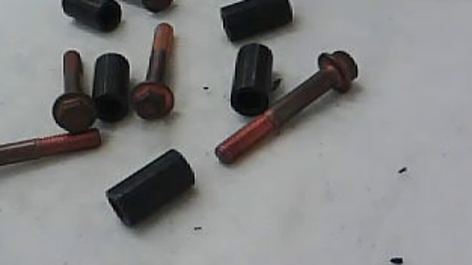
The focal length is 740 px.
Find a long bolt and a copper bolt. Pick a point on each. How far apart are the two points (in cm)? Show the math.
Long bolt: pixel (338, 74), depth ~ 33.2 cm
Copper bolt: pixel (154, 98), depth ~ 34.3 cm
Offset in the image plane ~ 8.4 cm
Depth offset = 34.3 - 33.2 = 1.1 cm
Total distance = sqrt(offset in the image plane**2 + depth offset**2) = sqrt(8.4**2 + 1.1**2) = 8.5 cm
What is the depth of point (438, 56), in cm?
34.3
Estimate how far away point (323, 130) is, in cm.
32.4
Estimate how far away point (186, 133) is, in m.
0.34
